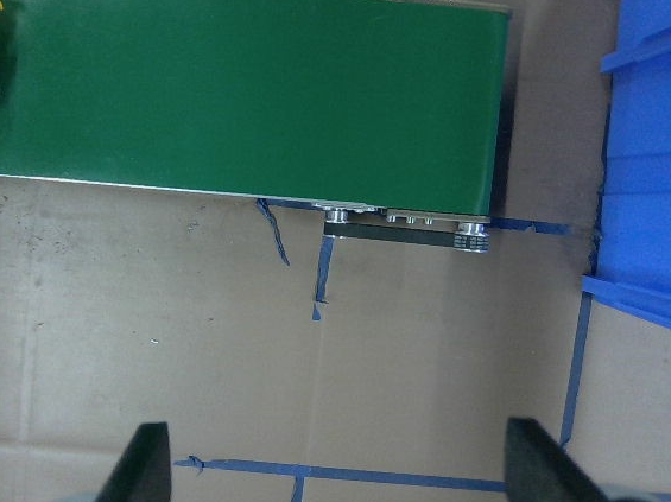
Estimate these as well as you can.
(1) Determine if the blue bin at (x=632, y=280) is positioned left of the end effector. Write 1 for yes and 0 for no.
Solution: 0
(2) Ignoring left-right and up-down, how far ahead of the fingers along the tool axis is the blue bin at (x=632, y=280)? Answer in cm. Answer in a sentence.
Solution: Along the gripper's pointing direction, the blue bin at (x=632, y=280) lies ahead of the fingertips by 27.5cm.
